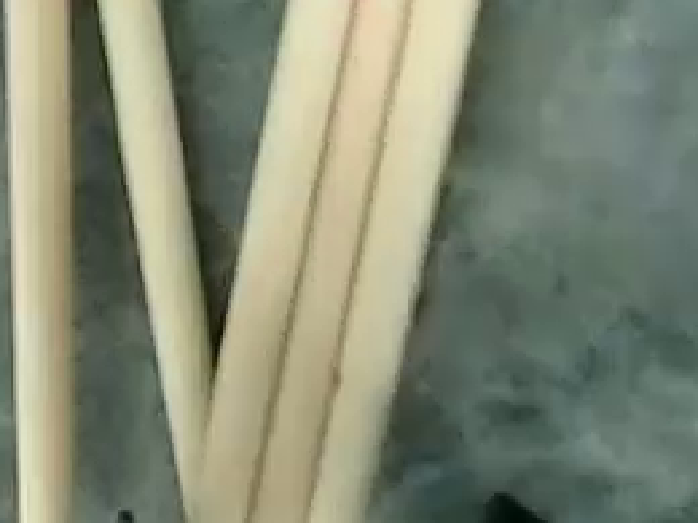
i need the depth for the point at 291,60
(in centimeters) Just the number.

11

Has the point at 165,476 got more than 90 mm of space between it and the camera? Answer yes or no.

Yes

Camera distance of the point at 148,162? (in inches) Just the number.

5

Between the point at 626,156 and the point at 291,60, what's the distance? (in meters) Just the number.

0.03

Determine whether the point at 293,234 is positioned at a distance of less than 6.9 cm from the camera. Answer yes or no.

No

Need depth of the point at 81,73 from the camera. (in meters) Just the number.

0.12

